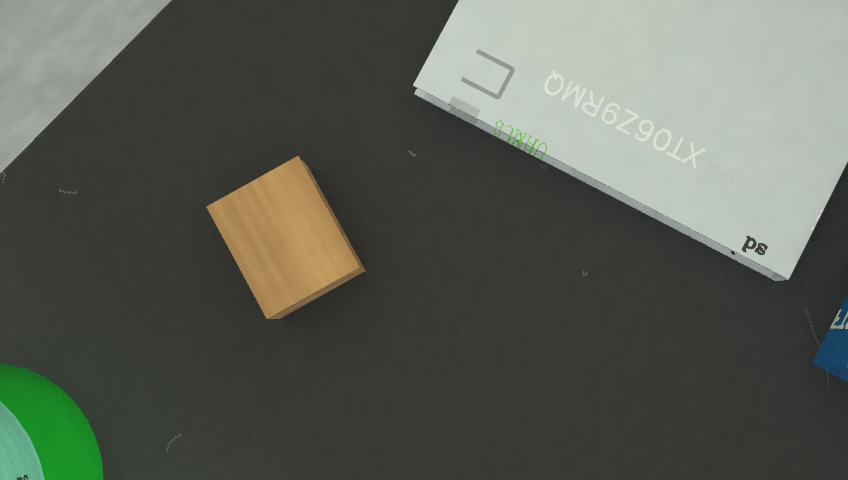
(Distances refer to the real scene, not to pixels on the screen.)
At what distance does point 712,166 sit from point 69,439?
208 millimetres

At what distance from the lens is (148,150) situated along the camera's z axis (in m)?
0.291

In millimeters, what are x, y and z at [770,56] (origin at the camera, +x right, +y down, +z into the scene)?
(106, -56, 277)

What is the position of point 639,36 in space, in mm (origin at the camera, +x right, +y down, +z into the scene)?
(66, -63, 278)

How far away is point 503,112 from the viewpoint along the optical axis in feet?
0.909

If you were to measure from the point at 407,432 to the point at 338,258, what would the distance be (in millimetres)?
60

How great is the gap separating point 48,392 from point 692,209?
203 millimetres

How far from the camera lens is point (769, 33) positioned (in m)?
0.277

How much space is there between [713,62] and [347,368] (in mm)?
147

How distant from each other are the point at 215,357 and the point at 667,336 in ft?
0.465

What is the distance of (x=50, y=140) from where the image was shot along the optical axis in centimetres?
29.2

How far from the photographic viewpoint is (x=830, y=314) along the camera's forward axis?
281 millimetres

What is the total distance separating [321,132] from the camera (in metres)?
0.290

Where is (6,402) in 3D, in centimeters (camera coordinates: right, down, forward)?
(-11.4, 4.5, 24.7)

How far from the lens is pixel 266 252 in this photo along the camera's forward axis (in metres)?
0.267

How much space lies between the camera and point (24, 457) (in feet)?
0.775

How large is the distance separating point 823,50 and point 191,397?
0.223 meters

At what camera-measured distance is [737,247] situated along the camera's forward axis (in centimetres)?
27.2
